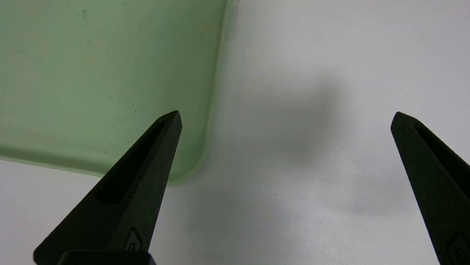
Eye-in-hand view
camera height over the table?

around 204 millimeters

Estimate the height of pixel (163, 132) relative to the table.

around 96 millimeters

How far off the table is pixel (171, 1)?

around 0 millimeters

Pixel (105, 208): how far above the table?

around 129 millimeters

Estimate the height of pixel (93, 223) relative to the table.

around 133 millimeters

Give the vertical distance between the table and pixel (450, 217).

around 117 millimeters

